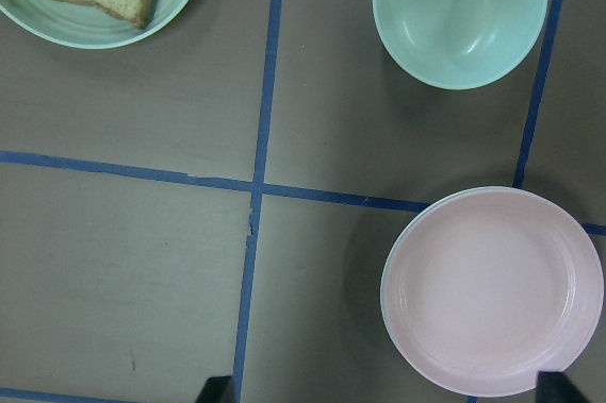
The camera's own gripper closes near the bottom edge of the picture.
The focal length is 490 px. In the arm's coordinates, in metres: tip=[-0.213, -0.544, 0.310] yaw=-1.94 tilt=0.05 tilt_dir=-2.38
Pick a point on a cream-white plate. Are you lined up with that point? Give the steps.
Cream-white plate: pixel (69, 24)
Going straight down, the gripper lands at: (344, 224)
Offset right in the image ~ -0.231 m
Offset up in the image ~ 0.183 m
Image right, in the arm's axes = (cos(yaw), sin(yaw)) = (cos(-1.94), sin(-1.94)) = (-0.361, -0.933)
Image up, in the arm's axes = (-sin(yaw), cos(yaw)) = (0.933, -0.361)
Move = offset right * image right + offset up * image up = -0.231 * (-0.361, -0.933) + 0.183 * (0.933, -0.361) = (0.254, 0.149) m
Goal = tip + move = (-0.213, -0.544) + (0.254, 0.149) = (0.041, -0.395) m
Distance to move = sqrt(0.254**2 + 0.149**2) = 0.294 m
Lined up (within 0.02 m)? 0.294 >= 0.02, so no
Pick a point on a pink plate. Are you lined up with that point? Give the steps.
Pink plate: pixel (493, 278)
Going straight down, the gripper lands at: (344, 224)
Offset right in the image ~ 0.144 m
Offset up in the image ~ -0.056 m
Image right, in the arm's axes = (cos(yaw), sin(yaw)) = (cos(-1.94), sin(-1.94)) = (-0.361, -0.933)
Image up, in the arm's axes = (-sin(yaw), cos(yaw)) = (0.933, -0.361)
Move = offset right * image right + offset up * image up = 0.144 * (-0.361, -0.933) + (-0.056) * (0.933, -0.361) = (-0.104, -0.114) m
Goal = tip + move = (-0.213, -0.544) + (-0.104, -0.114) = (-0.317, -0.658) m
Distance to move = sqrt((-0.104)**2 + (-0.114)**2) = 0.154 m
Lined up (within 0.02 m)? 0.154 >= 0.02, so no
